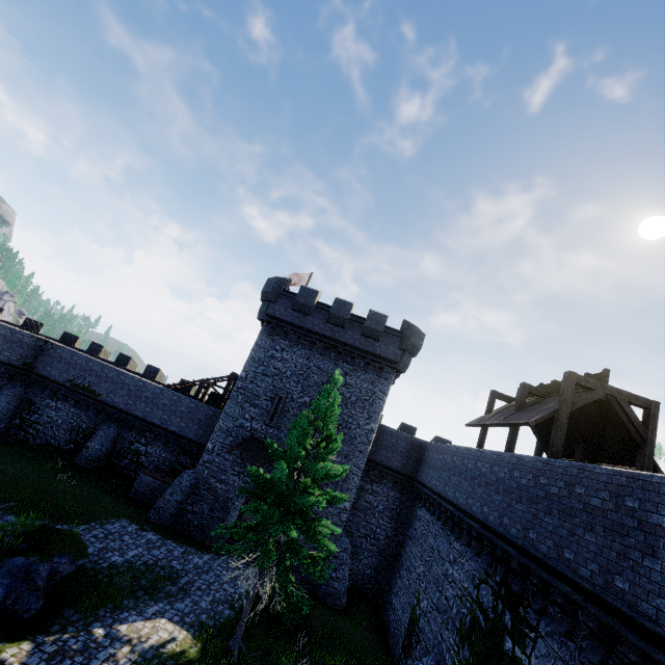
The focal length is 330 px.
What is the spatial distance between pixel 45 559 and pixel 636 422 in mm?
19994

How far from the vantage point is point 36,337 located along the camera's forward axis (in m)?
26.3

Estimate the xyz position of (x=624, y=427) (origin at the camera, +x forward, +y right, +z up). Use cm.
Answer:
(1143, 1005, -327)

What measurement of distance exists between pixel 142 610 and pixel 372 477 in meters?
14.8

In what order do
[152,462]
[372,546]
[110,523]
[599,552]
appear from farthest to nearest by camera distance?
1. [152,462]
2. [372,546]
3. [110,523]
4. [599,552]

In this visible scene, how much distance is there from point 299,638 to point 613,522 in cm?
1394

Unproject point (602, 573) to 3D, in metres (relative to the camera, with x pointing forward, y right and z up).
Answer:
(6.80, 5.52, -4.92)

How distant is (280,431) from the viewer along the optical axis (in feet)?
70.6

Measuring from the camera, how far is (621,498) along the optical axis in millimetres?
6973

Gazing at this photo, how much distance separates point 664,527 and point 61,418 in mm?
33176

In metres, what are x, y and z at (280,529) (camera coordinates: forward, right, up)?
(11.30, -1.78, -6.69)

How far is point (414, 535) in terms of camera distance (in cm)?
2016

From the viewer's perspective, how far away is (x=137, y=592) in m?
13.5

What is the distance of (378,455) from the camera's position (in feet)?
76.5

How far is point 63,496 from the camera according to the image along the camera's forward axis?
17.9m

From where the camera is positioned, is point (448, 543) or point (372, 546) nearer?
point (448, 543)

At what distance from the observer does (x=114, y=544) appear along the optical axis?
1560cm

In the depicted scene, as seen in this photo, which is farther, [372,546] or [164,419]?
[164,419]

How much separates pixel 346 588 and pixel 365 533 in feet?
12.5

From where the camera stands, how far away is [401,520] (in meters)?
22.5

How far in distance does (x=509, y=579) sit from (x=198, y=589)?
42.6 feet

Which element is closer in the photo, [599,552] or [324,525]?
[599,552]

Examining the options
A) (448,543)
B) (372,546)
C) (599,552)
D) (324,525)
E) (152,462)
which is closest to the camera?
(599,552)
